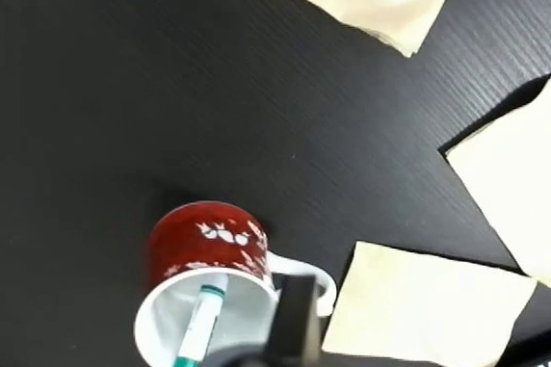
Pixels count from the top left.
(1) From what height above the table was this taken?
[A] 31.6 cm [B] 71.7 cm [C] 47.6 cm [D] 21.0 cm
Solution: C
